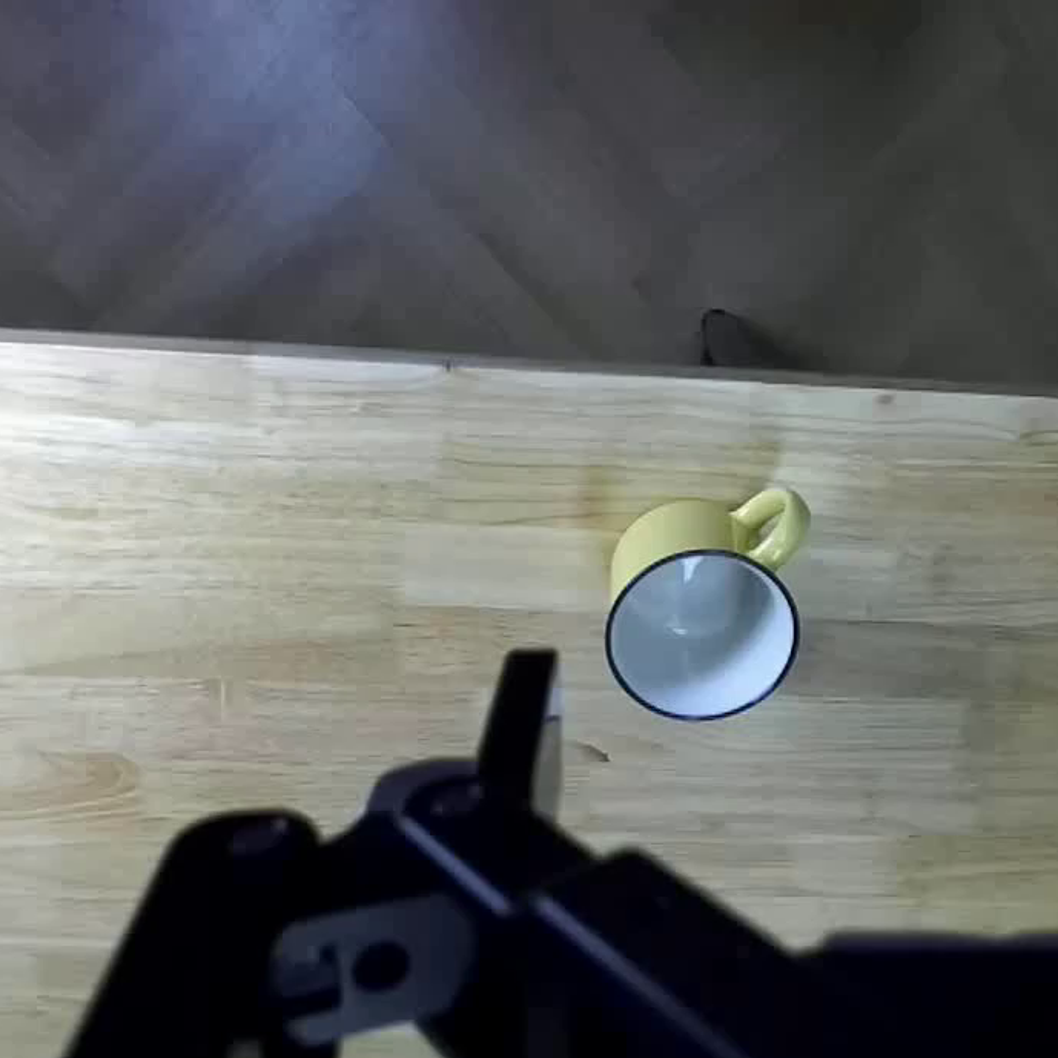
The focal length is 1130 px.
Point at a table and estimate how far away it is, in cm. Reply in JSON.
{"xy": [128, 614], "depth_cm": 62.2}
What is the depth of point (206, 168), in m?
1.236
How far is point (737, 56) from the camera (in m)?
1.243
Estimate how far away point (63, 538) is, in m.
0.602
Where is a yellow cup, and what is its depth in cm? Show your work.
Position in the image: (699, 624)
Edges: (693, 720), (712, 501)
Apparent size = √((712 - 693)² + (720 - 501)²) = 220 px
Physical size ≈ 11.7 cm
Depth = focal length · physical size / apparent size = 1130 · 11.7 / 220 = 60.1 cm
